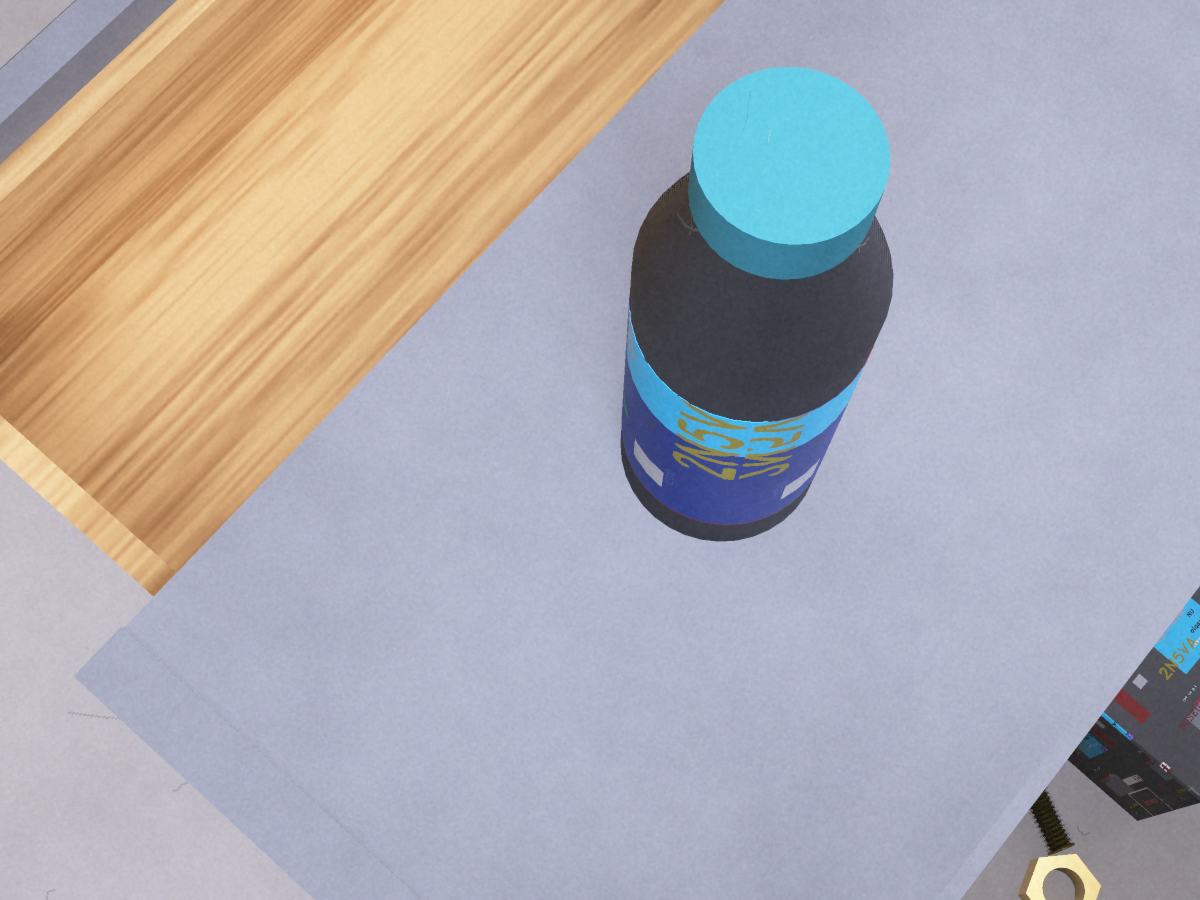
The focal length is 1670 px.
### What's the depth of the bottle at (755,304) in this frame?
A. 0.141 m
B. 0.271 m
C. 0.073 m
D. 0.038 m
B

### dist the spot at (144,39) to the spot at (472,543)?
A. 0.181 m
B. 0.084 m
A

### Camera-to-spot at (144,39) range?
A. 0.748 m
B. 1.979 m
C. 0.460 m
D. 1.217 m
C

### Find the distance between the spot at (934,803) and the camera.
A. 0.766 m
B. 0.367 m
B

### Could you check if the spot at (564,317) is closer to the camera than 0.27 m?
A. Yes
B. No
B

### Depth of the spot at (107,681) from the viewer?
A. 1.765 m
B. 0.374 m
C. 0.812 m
B

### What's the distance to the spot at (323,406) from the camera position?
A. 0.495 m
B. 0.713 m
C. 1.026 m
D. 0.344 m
A

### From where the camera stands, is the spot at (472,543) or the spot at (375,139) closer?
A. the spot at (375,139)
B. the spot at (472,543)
B

